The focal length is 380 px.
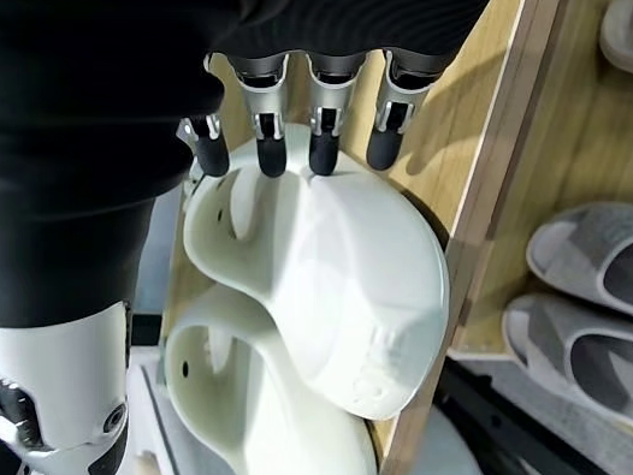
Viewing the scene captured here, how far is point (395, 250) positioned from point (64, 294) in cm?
10.2

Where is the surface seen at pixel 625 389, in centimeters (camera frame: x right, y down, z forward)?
(25.2, 12.4, 31.7)

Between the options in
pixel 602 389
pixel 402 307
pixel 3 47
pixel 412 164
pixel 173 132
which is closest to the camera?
pixel 3 47

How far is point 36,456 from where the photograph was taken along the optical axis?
0.071 meters

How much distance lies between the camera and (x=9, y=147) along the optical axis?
47 mm

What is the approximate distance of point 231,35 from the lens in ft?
0.255

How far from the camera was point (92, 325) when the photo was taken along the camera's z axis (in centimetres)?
6.6

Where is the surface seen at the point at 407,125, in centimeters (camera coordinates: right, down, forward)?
(3.3, -4.0, 13.8)

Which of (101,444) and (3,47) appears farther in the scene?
(101,444)

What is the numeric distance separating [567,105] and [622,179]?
85 mm

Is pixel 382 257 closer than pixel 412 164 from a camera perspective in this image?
Yes

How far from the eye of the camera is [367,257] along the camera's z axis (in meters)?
0.134

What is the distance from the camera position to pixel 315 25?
0.076 m

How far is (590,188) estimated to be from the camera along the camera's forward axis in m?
0.371

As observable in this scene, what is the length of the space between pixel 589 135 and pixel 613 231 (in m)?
0.105

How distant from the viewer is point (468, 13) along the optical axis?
0.259ft

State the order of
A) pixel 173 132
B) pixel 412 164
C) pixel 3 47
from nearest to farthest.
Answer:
pixel 3 47 < pixel 173 132 < pixel 412 164

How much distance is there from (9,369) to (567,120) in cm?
43.6

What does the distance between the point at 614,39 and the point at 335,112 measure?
338mm

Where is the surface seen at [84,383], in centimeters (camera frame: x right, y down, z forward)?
(-4.3, 2.7, 6.9)

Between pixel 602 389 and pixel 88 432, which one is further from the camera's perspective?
pixel 602 389

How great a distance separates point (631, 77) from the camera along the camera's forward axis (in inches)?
13.49
